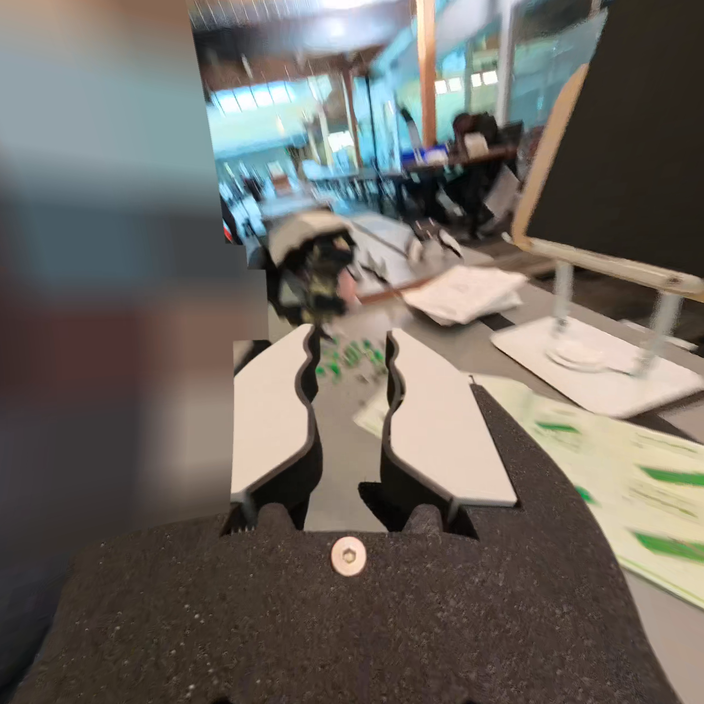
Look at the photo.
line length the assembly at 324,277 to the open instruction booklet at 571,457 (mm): 344
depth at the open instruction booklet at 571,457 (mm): 332
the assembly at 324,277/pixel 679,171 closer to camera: assembly at 324,277
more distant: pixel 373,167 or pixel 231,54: pixel 373,167
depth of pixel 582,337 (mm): 495
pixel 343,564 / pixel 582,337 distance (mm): 592
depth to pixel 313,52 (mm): 4277
